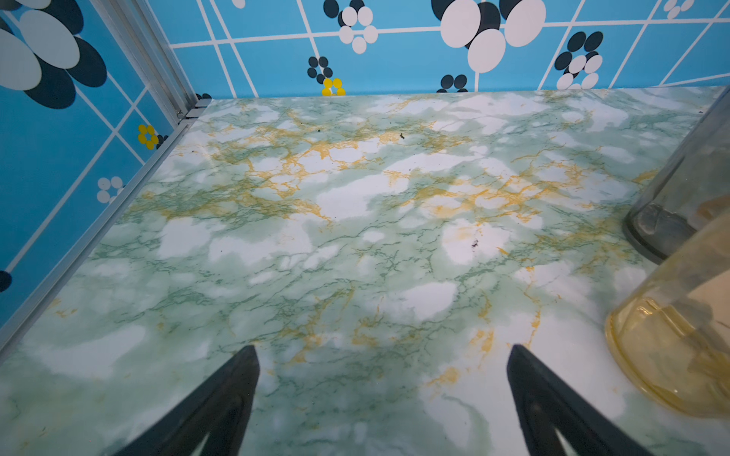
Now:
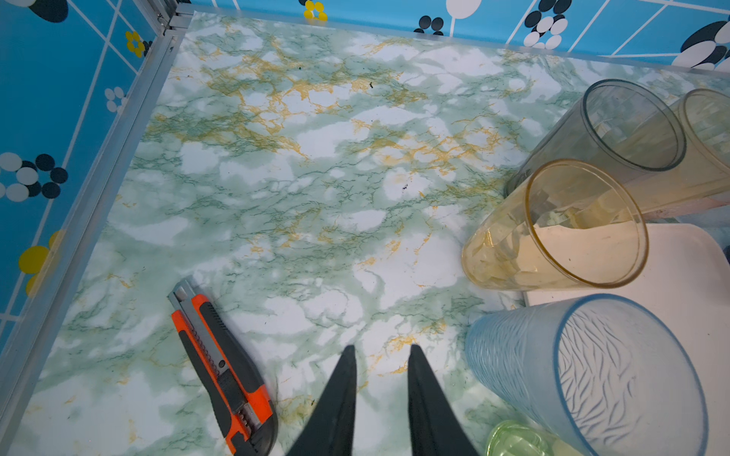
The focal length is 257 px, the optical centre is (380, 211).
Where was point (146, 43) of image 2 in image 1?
[161, 137]
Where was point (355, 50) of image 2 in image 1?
[379, 109]
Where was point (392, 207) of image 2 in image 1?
[464, 275]
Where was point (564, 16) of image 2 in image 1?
[597, 53]
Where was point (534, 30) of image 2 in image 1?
[566, 71]
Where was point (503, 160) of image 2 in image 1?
[601, 194]
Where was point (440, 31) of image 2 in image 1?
[464, 88]
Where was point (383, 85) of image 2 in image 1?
[415, 134]
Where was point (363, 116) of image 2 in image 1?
[398, 166]
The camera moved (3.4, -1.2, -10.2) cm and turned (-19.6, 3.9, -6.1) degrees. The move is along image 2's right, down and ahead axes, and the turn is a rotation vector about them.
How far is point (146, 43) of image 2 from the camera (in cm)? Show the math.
Same point in image 1: (161, 137)
Lens distortion: small, but non-square pixels can throw off triangulation
Estimated depth ≈ 39.9 cm
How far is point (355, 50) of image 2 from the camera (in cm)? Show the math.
Same point in image 1: (379, 109)
Lens distortion: small, but non-square pixels can throw off triangulation
Estimated depth ≈ 38.8 cm
